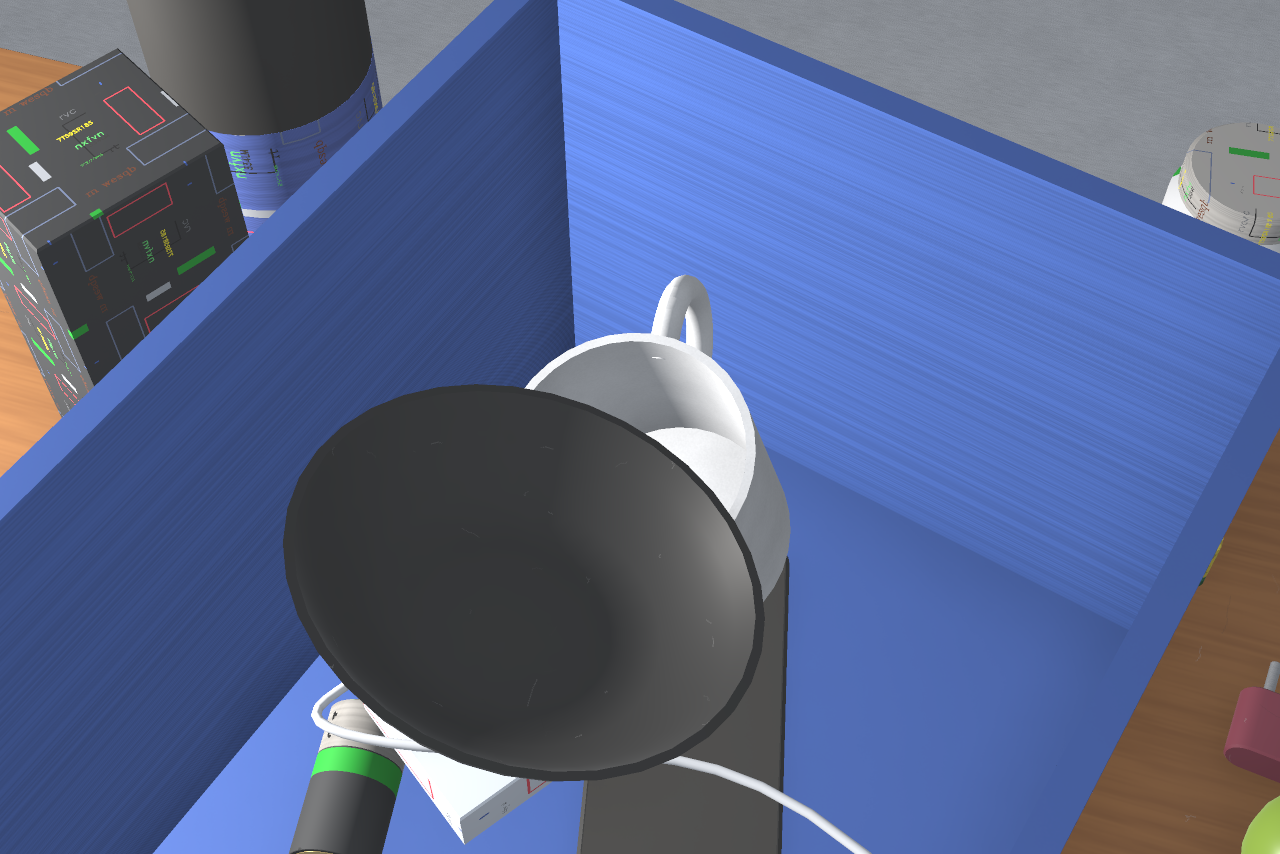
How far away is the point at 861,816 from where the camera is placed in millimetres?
654

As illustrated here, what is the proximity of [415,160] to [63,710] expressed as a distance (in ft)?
0.706

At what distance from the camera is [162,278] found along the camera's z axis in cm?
62.0

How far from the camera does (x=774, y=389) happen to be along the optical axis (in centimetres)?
72.1

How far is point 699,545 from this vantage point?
53.8 centimetres

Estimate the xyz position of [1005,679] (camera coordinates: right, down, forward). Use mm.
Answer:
(147, 102, 689)

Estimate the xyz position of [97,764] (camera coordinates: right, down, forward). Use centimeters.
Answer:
(-18.5, 11.5, 58.2)

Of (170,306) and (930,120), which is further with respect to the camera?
(170,306)

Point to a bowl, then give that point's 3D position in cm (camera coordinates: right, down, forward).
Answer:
(523, 583), at (-3.6, 4.9, 53.0)

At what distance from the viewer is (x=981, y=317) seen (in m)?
0.616

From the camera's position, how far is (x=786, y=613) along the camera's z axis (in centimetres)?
69.8

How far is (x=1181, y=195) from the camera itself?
2.228ft

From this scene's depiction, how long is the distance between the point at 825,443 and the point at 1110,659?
5.76 inches

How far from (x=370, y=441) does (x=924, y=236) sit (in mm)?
212

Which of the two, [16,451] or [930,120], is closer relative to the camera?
[930,120]

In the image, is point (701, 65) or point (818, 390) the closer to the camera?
point (701, 65)

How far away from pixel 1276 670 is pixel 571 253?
1.101 ft

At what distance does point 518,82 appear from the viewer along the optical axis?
625 mm
